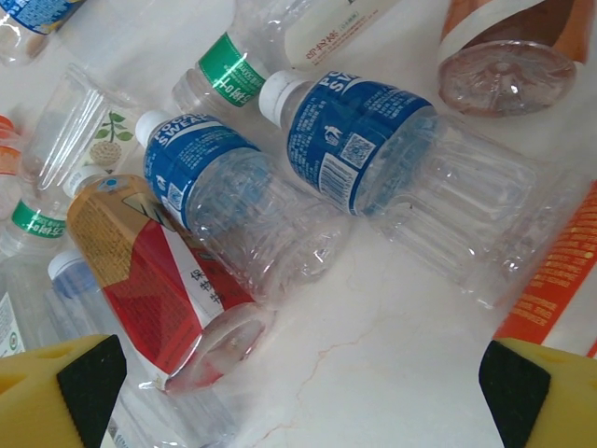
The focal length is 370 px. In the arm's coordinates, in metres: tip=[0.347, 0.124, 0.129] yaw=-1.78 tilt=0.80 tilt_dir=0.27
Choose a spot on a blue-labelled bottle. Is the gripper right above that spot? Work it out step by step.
Blue-labelled bottle: at (276, 237)
Where the gripper would land: (393, 330)
Offset right in the image ≈ -0.043 m
Offset up in the image ≈ 0.045 m
Image right, in the arm's axes = (cos(yaw), sin(yaw)) = (cos(-1.78), sin(-1.78)) = (-0.208, -0.978)
Image up, in the arm's axes = (-sin(yaw), cos(yaw)) = (0.978, -0.208)
Move = offset right × image right + offset up × image up = -0.043 × (-0.208, -0.978) + 0.045 × (0.978, -0.208) = (0.053, 0.033) m
Target = tip + move = (0.347, 0.124) + (0.053, 0.033) = (0.400, 0.157) m
Distance to move = √(0.053² + 0.033²) = 0.062 m
Lined up (within 0.02 m)? 0.062 ≥ 0.02, so no
